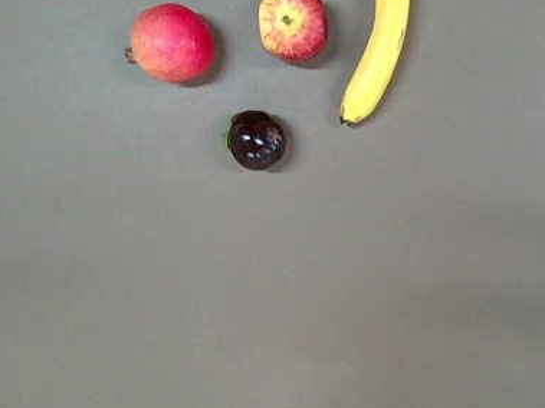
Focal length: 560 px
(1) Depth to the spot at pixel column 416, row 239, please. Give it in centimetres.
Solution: 59.9
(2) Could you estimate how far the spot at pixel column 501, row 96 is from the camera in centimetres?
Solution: 56.5
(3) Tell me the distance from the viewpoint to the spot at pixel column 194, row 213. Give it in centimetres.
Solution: 64.4
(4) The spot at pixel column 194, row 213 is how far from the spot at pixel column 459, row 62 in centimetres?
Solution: 33.1
